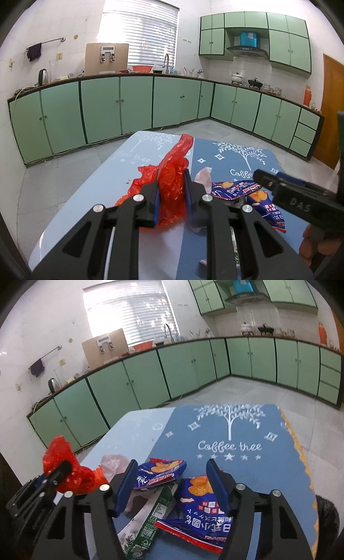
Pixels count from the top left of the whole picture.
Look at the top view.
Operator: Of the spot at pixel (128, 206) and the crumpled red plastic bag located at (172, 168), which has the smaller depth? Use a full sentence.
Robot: Between the spot at pixel (128, 206) and the crumpled red plastic bag located at (172, 168), the lens is nearest to the spot at pixel (128, 206).
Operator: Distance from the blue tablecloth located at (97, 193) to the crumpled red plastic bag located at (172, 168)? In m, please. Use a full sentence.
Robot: The distance separating the crumpled red plastic bag located at (172, 168) and the blue tablecloth located at (97, 193) is roughly 0.21 m.
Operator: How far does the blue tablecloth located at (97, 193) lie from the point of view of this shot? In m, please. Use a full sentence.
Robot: The depth of the blue tablecloth located at (97, 193) is 0.22 m.
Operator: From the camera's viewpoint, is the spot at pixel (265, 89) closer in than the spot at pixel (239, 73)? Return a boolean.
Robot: True
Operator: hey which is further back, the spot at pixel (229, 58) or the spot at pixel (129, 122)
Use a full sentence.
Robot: Checking the spot at pixel (229, 58) against the spot at pixel (129, 122), the farther from the camera turns out to be the spot at pixel (229, 58).
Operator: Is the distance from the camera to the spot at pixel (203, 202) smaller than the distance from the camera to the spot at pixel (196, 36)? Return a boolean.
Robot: True
